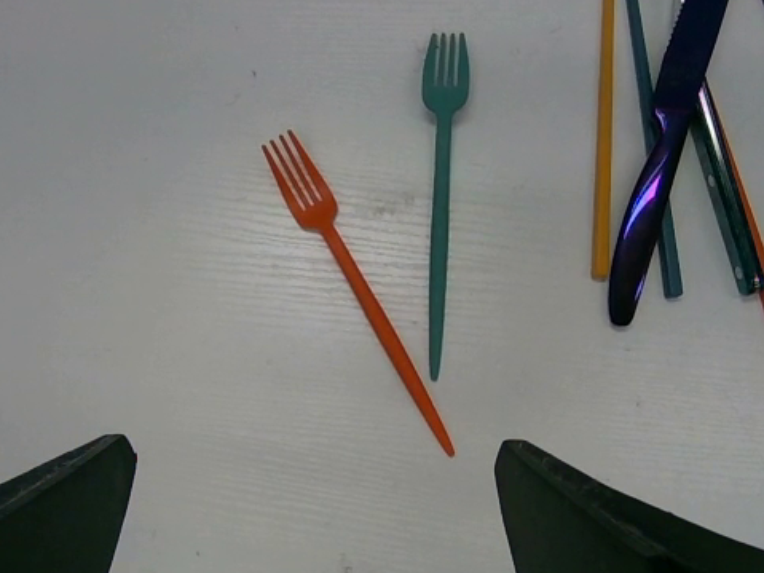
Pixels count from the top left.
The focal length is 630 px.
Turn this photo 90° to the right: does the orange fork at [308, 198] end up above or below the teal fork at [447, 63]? above
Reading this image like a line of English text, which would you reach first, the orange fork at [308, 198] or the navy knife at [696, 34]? the orange fork
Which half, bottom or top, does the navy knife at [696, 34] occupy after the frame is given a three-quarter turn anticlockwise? bottom
